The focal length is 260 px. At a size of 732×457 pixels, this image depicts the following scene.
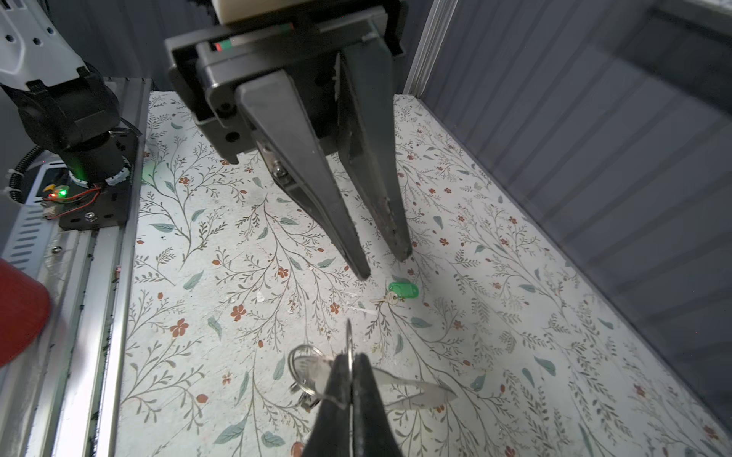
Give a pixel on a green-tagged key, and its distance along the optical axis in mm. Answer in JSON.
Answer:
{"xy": [400, 291], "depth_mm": 382}

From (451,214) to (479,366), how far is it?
10.37 inches

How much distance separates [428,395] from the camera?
30.9 cm

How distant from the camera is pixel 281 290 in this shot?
0.352m

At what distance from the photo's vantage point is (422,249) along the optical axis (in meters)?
0.448

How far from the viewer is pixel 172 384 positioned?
267 mm

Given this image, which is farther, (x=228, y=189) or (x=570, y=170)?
(x=570, y=170)

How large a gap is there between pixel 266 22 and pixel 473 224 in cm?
50.1

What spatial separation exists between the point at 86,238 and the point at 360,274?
1.409ft

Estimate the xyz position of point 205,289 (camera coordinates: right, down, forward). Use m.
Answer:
(-0.190, 0.081, 0.333)

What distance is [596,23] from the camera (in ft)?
1.464

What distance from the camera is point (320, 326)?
334 mm

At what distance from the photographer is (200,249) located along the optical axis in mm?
364

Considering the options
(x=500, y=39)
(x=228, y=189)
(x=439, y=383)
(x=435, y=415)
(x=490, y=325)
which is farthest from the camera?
(x=500, y=39)

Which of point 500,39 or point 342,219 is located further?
point 500,39

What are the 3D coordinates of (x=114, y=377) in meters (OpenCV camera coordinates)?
(-0.243, 0.149, 0.261)

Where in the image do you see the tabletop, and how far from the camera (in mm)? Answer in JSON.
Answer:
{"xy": [237, 257], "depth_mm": 368}

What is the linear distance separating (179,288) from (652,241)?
72.5 centimetres

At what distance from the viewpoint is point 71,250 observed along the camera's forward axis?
0.326 meters
